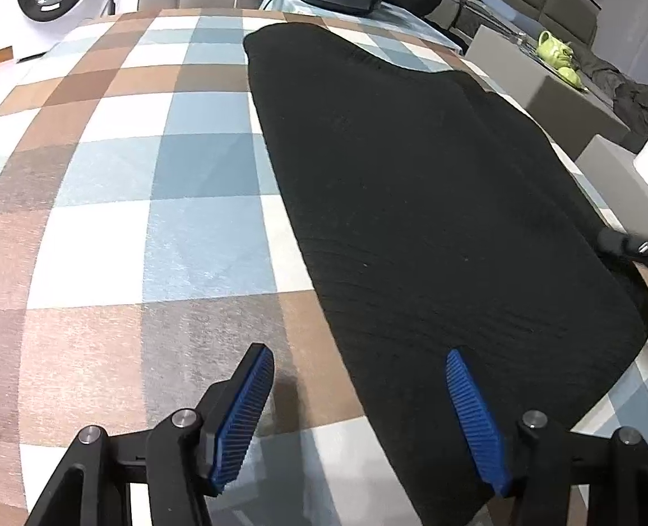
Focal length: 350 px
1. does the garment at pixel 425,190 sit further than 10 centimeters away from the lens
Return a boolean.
true
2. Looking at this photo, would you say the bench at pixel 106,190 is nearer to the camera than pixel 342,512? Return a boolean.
false
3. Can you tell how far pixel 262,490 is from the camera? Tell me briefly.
12.8 centimeters from the camera.
